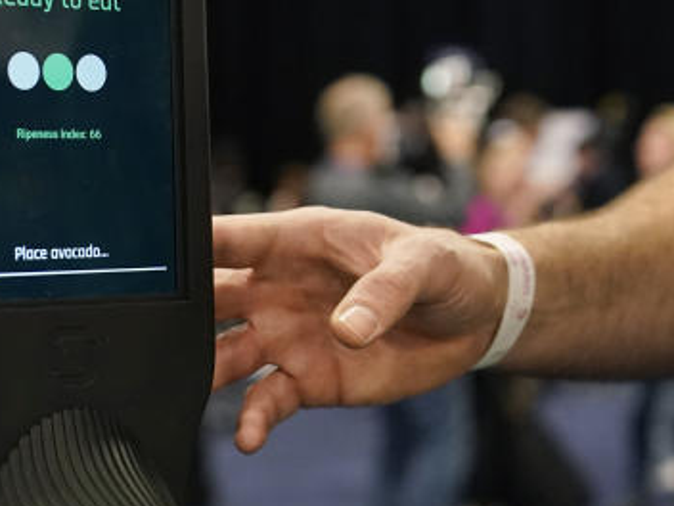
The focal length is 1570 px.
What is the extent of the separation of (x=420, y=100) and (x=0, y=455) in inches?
431

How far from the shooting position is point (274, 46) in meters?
11.6

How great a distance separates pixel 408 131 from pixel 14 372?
5.90 metres

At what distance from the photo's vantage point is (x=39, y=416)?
2.19 feet

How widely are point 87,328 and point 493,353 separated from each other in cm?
49

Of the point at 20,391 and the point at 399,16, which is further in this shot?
the point at 399,16

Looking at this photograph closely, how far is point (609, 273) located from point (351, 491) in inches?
218

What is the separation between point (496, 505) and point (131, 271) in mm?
4983

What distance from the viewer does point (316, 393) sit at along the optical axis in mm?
1040

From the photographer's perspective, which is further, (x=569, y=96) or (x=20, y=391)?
(x=569, y=96)

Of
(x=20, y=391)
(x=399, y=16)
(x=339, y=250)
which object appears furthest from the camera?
(x=399, y=16)

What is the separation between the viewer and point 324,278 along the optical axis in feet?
3.43

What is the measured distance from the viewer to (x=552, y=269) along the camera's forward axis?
115 cm

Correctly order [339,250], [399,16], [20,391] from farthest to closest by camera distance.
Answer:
[399,16] > [339,250] > [20,391]

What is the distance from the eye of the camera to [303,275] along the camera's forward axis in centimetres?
104

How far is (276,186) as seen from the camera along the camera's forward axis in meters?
11.7

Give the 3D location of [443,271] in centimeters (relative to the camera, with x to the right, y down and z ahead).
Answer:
(7, 1, 103)

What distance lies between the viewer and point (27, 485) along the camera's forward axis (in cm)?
66

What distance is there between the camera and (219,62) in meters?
11.1

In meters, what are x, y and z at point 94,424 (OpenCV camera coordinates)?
(-0.11, 0.08, 0.69)

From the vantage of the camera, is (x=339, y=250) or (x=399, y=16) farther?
(x=399, y=16)

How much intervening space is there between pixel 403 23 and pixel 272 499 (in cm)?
615

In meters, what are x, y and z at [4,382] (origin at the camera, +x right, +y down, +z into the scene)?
(-0.14, 0.05, 0.66)
